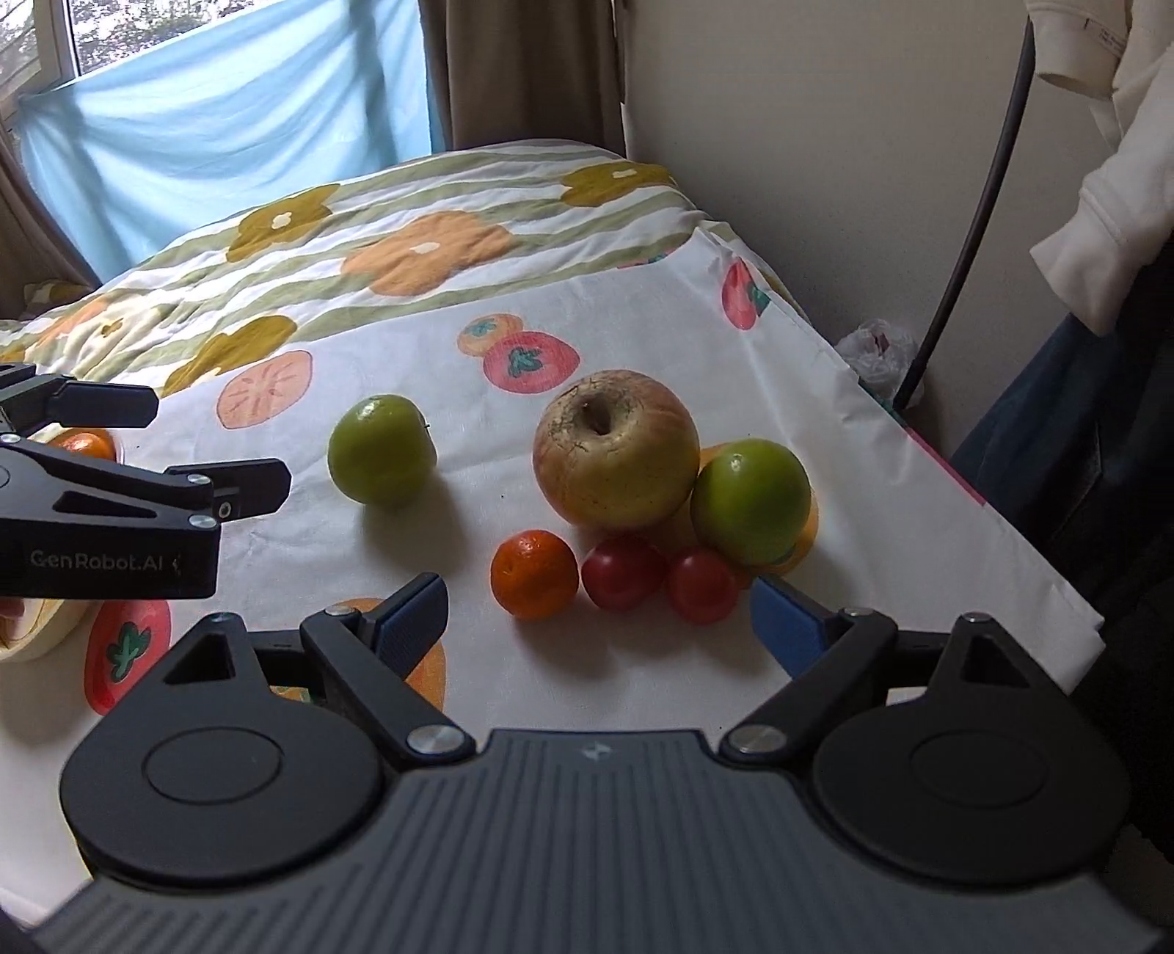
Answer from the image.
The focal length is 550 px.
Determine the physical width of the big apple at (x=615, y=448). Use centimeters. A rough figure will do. Just about 7 cm.
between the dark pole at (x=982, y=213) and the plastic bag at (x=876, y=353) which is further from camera That would be the plastic bag.
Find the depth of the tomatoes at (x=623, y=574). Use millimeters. That's 215 mm.
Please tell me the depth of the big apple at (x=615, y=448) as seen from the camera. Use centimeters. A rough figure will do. It's about 21 cm away.
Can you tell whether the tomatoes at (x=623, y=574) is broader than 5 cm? No.
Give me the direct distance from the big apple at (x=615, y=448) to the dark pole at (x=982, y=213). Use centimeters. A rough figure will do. It comes to 46 cm.
